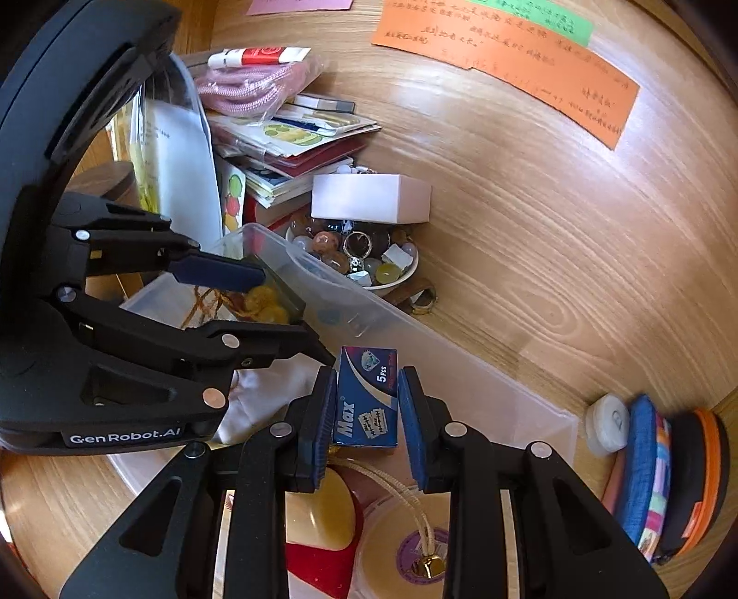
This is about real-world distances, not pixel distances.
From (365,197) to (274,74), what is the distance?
0.120 metres

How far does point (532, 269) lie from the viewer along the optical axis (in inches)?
8.27

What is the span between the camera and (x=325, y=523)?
7.4 cm

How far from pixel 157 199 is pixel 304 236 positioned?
0.202 meters

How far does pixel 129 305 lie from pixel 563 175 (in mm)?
296

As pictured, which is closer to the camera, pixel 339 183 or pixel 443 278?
pixel 339 183

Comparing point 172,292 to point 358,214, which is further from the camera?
point 358,214

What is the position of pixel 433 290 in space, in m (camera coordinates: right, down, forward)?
(0.066, -0.016, 0.270)

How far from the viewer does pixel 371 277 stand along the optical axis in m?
0.207

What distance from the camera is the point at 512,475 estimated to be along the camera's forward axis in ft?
0.204

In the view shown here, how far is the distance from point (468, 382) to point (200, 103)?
0.774 feet

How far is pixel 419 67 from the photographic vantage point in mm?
162

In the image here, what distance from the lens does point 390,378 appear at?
0.123 metres

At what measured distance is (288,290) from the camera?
0.176 metres

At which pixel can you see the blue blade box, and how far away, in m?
[366,401], 0.115 m

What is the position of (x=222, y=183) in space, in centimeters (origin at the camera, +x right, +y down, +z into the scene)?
(-10.8, -9.3, 18.2)

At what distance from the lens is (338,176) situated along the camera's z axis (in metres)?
0.184

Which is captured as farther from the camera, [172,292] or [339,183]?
[339,183]
